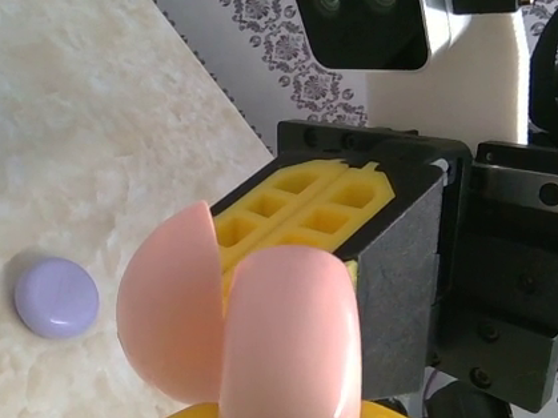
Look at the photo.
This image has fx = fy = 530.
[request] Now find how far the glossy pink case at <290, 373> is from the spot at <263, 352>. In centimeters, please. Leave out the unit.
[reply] 0.5
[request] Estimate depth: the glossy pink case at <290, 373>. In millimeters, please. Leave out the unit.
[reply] 67
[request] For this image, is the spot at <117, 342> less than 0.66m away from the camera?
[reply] yes
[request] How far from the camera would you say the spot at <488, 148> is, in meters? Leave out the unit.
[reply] 0.148
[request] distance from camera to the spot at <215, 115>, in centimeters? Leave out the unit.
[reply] 58.3
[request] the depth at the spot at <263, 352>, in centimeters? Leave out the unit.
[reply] 6.9
